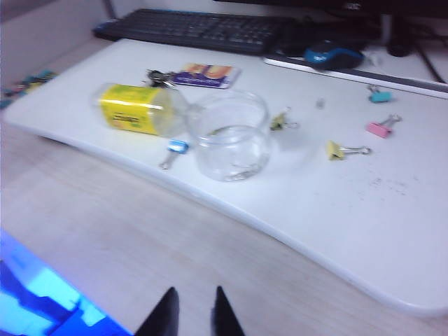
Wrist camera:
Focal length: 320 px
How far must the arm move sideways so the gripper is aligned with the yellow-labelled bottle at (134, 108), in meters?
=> 0.127 to the left
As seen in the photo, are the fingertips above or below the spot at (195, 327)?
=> above
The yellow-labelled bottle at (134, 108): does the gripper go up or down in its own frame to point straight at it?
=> down
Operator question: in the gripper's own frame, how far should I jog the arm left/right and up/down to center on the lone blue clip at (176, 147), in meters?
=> 0.067 to the left; 0.121 down
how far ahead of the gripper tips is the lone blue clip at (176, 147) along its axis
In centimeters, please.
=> 31.9
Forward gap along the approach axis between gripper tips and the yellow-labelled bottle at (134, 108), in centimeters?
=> 35.0
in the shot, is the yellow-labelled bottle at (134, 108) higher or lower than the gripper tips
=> higher
